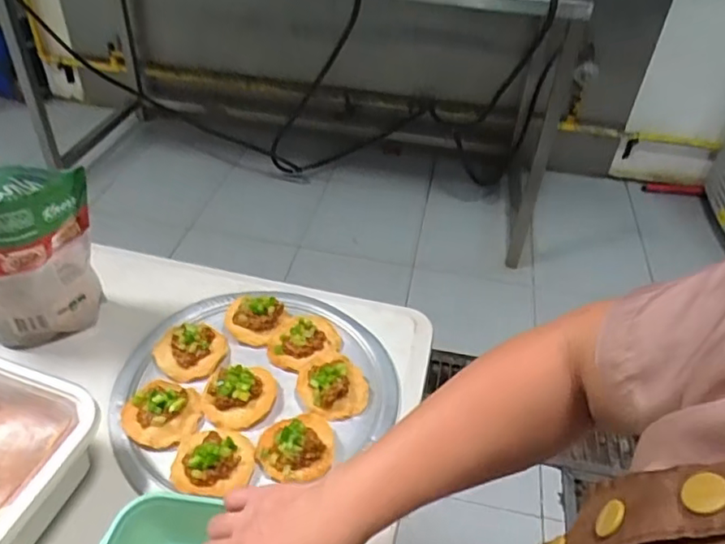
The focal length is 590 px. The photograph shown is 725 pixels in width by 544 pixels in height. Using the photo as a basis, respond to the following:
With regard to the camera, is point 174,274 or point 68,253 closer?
point 68,253

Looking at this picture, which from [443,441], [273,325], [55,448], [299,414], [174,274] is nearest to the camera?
[443,441]

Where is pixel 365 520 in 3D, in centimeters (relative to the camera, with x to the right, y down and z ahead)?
(0.2, 17.0, 40.5)

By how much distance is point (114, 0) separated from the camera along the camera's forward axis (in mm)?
2392

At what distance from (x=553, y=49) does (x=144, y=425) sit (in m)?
2.050

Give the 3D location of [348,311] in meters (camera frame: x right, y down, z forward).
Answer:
(-0.019, 0.053, 0.802)

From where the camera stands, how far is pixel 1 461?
509 millimetres

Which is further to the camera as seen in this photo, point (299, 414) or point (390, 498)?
point (299, 414)

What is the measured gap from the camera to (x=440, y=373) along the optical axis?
1.807m

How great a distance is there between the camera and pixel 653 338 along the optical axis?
0.307 m

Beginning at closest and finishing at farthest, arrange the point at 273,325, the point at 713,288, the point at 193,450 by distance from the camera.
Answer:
the point at 713,288
the point at 193,450
the point at 273,325

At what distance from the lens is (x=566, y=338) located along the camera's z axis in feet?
1.246

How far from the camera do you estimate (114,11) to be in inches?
95.65

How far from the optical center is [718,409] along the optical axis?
0.721 feet

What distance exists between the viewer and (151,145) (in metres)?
2.557

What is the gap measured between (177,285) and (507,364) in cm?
58.2

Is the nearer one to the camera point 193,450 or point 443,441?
point 443,441

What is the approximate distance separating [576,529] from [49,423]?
0.489 meters

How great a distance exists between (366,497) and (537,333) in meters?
0.161

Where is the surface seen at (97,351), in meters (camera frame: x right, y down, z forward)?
(-0.330, 0.099, 0.736)

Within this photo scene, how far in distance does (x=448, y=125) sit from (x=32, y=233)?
2.432 metres

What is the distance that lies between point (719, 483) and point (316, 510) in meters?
0.277

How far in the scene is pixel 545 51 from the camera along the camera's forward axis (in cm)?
208.6
